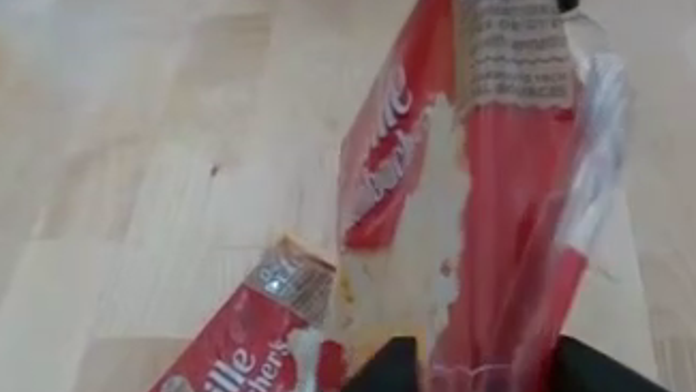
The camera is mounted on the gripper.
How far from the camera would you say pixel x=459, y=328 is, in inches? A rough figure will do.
4 in
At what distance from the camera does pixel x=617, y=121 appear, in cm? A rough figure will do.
10 cm
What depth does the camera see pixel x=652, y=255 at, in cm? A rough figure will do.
29 cm
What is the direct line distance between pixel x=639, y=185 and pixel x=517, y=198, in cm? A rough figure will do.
25 cm
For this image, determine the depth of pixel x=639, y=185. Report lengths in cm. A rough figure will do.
32 cm
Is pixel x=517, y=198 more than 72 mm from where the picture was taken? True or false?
true
